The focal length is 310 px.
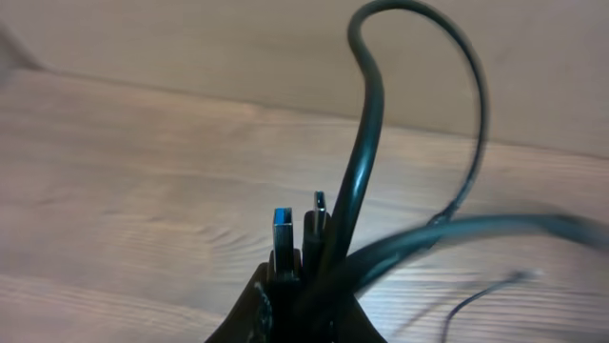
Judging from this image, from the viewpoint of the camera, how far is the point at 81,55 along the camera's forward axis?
1.882 ft

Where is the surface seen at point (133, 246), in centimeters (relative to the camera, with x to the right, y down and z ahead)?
(-27.0, 11.7, 48.3)

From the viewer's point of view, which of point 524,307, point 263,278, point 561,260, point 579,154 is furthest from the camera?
point 579,154

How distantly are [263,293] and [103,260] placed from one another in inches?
20.06

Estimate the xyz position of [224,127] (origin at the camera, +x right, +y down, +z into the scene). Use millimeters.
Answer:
(-154, -84, 586)

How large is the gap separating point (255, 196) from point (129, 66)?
34.7cm

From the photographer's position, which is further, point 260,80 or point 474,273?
point 260,80

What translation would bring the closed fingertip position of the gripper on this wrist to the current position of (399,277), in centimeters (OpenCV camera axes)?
(14.6, 13.1, 38.4)

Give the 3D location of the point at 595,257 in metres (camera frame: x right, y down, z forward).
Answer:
(0.478, 0.142, 0.506)

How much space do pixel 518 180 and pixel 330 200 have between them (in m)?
0.349

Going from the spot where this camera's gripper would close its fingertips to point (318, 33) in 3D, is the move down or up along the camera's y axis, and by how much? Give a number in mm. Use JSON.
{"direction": "up", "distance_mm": 234}

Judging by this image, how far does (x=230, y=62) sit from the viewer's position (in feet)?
1.730

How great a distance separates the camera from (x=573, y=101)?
482mm

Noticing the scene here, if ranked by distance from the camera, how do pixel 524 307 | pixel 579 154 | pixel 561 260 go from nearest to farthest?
pixel 524 307, pixel 561 260, pixel 579 154

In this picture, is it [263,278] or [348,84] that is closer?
[263,278]

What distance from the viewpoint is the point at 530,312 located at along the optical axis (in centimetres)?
46.5

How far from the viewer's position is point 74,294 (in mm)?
449

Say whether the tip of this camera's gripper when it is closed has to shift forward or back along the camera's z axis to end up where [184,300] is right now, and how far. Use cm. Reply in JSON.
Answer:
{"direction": "forward", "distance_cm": 35.7}

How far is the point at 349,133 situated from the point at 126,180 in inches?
16.04

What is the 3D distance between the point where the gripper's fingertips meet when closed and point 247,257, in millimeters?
411

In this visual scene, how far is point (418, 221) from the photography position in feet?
1.707

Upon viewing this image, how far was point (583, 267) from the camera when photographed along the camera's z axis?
498 millimetres

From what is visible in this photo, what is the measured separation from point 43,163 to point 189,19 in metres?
0.365

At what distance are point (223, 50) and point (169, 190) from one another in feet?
0.820

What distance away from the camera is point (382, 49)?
0.455 meters

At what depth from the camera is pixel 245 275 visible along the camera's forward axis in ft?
1.545
